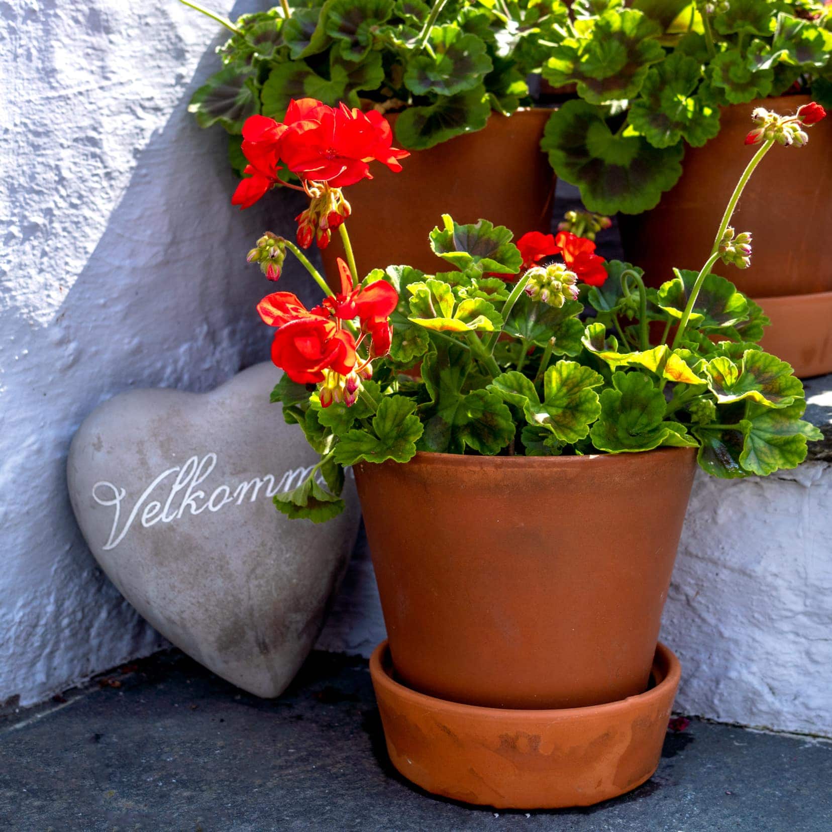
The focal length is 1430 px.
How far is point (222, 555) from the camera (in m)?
0.917
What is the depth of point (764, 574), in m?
0.895
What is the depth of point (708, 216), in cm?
95.7
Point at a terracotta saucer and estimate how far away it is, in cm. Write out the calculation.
Pixel: (524, 743)
Opposite edges: (387, 740), (661, 743)
Apparent size = √((661 - 387)² + (743 - 740)²) = 274 px
Physical size ≈ 15.3 cm
Distance = focal length · physical size / apparent size = 1430 · 15.3 / 274 = 79.9 cm
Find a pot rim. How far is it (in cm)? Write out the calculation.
Pixel: (543, 460)
Opposite edges: (358, 462), (693, 455)
Apparent size = √((693 - 358)² + (462 - 455)²) = 335 px
Physical size ≈ 17.9 cm
Distance = focal length · physical size / apparent size = 1430 · 17.9 / 335 = 76.4 cm
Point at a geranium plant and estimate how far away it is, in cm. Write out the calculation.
Pixel: (513, 333)
Opposite edges: (268, 296), (800, 384)
Apparent size = √((800 - 268)² + (384 - 296)²) = 539 px
Physical size ≈ 29.4 cm
Distance = focal length · physical size / apparent size = 1430 · 29.4 / 539 = 78.0 cm
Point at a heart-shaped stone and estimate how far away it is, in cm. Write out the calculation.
Pixel: (210, 523)
Opposite edges: (130, 394), (297, 668)
Apparent size = √((297 - 130)² + (668 - 394)²) = 321 px
Physical size ≈ 20.8 cm
Distance = focal length · physical size / apparent size = 1430 · 20.8 / 321 = 92.7 cm
